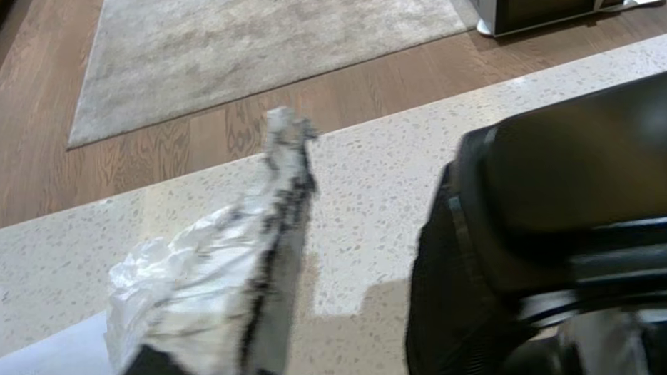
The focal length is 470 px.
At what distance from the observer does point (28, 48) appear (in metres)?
2.36

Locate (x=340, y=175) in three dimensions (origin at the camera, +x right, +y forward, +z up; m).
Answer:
(0.006, 0.351, 0.009)

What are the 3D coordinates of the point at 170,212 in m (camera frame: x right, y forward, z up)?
(-0.122, 0.370, -0.019)

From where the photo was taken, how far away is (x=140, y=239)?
0.36 m

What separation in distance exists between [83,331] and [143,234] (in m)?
0.07

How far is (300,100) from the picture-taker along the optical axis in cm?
169.9

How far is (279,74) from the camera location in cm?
183.0

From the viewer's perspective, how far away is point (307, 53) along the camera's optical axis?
188.3 centimetres

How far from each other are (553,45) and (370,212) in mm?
1586

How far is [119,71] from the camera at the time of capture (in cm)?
206.5

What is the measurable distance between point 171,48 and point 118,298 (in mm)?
2004

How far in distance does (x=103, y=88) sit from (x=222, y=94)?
1.838ft

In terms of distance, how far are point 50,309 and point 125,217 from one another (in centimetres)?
7.9

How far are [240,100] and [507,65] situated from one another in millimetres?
983

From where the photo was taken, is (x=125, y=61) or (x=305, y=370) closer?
(x=305, y=370)

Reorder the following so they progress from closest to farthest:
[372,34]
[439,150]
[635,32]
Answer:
[439,150] < [635,32] < [372,34]

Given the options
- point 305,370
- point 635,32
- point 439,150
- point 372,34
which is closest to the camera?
point 305,370

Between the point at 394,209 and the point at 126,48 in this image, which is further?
the point at 126,48

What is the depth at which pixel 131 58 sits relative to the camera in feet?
6.93

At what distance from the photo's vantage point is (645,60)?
323 millimetres

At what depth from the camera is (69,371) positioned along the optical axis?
314mm

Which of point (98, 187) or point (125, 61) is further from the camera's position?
point (125, 61)

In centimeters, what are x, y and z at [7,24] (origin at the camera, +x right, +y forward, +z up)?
(-166.9, 256.8, 84.4)
